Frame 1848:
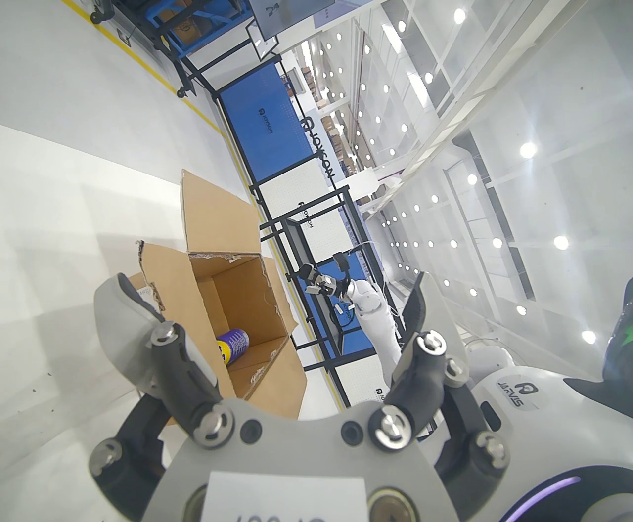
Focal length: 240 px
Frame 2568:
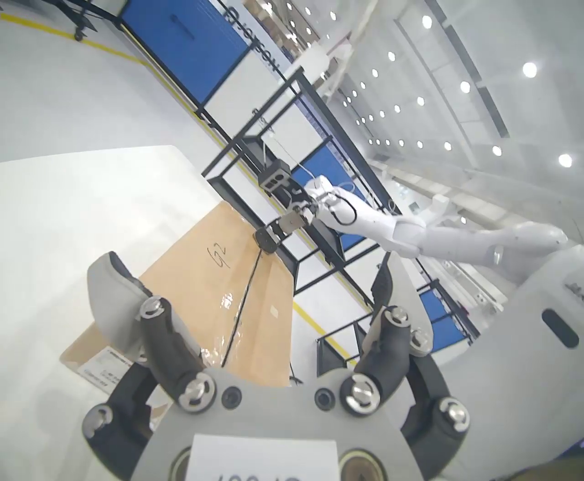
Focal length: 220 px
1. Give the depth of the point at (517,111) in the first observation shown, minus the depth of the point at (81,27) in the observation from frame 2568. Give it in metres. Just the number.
1.94
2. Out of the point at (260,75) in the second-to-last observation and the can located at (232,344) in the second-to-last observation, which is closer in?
can located at (232,344) in the second-to-last observation
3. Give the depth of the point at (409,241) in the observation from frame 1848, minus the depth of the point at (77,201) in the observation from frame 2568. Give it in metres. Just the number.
5.88
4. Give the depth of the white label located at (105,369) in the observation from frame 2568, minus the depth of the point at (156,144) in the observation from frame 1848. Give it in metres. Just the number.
-1.48
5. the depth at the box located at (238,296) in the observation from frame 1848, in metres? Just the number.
0.64
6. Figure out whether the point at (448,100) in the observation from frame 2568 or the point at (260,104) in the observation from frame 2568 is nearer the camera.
point at (260,104) in the observation from frame 2568
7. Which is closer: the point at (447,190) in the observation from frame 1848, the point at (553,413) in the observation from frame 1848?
point at (553,413) in the observation from frame 1848
